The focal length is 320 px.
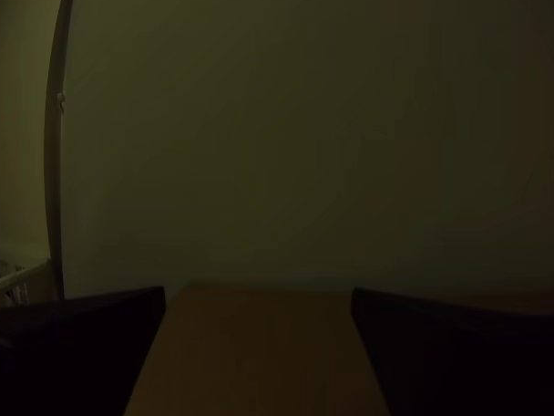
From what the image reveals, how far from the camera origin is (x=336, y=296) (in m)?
0.57

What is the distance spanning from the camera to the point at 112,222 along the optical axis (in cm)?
61.9

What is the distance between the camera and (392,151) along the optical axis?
0.55 metres

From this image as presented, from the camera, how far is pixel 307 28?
0.53 m

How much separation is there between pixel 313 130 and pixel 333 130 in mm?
35

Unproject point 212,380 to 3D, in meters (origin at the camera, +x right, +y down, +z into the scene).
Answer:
(-0.071, 0.196, 0.314)

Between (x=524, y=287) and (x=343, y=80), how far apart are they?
2.009 ft

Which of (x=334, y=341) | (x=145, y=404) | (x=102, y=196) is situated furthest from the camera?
(x=102, y=196)

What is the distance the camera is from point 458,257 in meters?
0.56

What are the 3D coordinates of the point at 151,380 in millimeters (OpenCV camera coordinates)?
(-139, 196, 297)

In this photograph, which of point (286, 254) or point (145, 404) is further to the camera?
point (286, 254)

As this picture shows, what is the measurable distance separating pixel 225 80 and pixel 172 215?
0.28m

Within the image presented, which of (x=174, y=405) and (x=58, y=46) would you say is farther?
(x=58, y=46)

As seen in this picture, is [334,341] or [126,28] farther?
[126,28]

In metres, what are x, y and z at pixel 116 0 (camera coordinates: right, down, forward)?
(-0.368, -0.495, 0.551)

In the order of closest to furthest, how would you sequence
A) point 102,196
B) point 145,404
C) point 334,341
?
1. point 145,404
2. point 334,341
3. point 102,196

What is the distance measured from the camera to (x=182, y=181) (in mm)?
589

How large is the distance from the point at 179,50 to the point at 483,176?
0.66m

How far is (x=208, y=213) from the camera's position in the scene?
593mm

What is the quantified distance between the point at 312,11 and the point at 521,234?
634 millimetres

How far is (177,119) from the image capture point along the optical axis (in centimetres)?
57.5

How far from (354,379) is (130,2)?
2.705 feet

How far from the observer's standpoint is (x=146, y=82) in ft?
1.87
